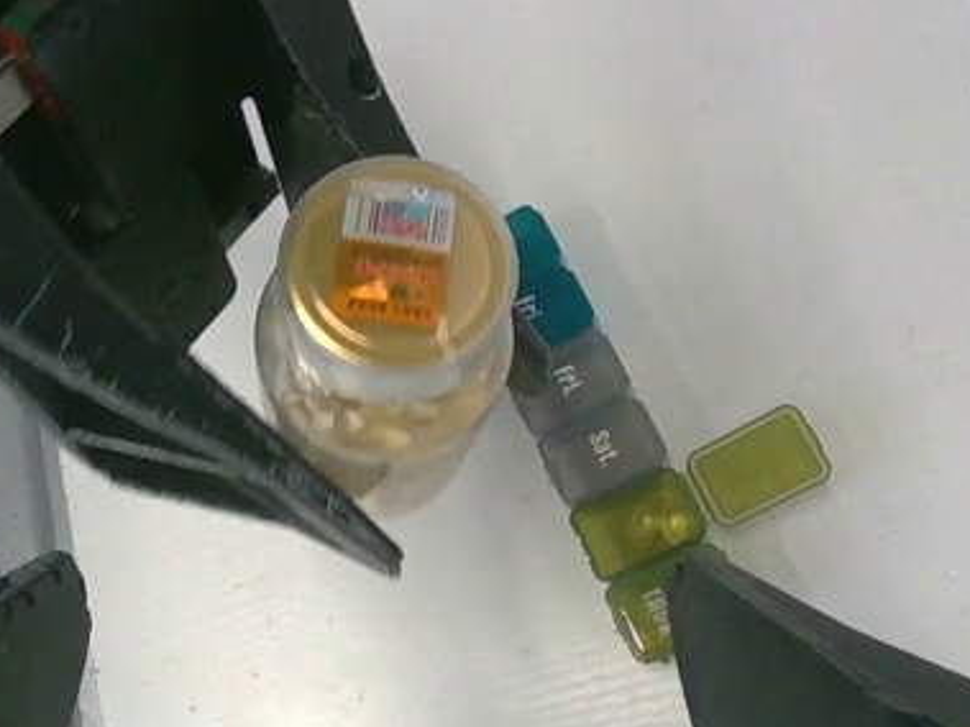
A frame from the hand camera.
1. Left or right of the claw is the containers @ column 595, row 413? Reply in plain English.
Aligning the TCP with the containers @ column 595, row 413 requires a shift to the right.
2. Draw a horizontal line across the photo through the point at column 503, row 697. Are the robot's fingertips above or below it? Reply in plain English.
The robot's fingertips appear above the point at column 503, row 697 in the photo.
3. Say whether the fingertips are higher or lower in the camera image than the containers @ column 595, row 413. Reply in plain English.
In the camera image, the fingertips appear lower than the containers @ column 595, row 413.
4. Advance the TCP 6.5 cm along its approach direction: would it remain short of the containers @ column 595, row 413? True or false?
True
